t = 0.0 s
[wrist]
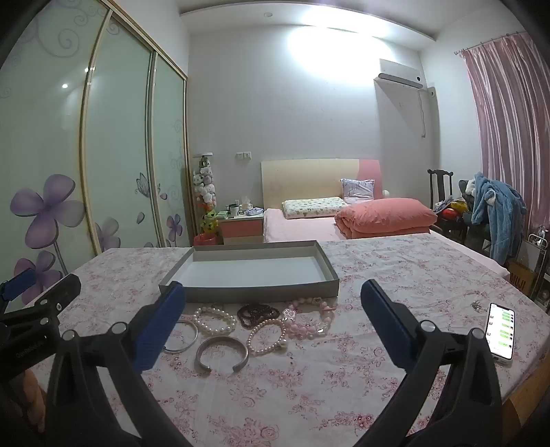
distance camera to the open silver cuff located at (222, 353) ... 0.8 ft
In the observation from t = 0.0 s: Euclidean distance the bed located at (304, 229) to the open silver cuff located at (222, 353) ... 5.1 ft
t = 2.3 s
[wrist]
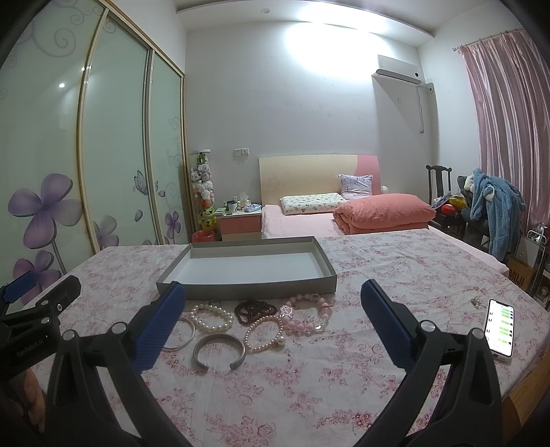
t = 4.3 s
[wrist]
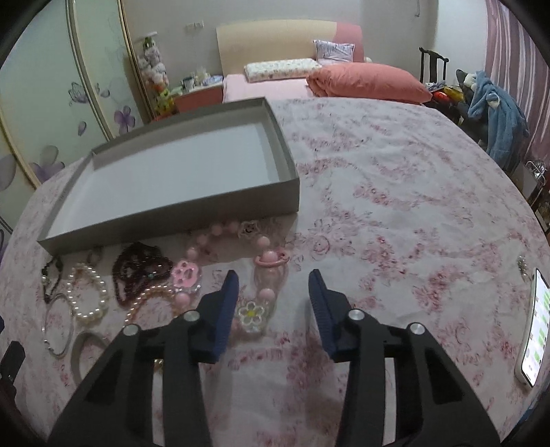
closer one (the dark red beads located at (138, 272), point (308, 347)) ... Point (308, 347)
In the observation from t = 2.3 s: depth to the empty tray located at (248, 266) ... 1.5 ft
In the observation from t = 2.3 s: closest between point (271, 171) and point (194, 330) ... Point (194, 330)
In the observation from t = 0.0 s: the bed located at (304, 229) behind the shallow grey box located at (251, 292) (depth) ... 4.6 ft
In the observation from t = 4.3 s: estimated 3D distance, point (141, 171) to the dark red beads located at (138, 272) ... 0.5 ft
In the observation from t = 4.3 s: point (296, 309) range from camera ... 0.4 ft
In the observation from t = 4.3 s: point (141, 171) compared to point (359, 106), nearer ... Point (141, 171)
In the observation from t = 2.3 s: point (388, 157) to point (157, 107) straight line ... 9.2 ft
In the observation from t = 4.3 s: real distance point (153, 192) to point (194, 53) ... 7.1 ft
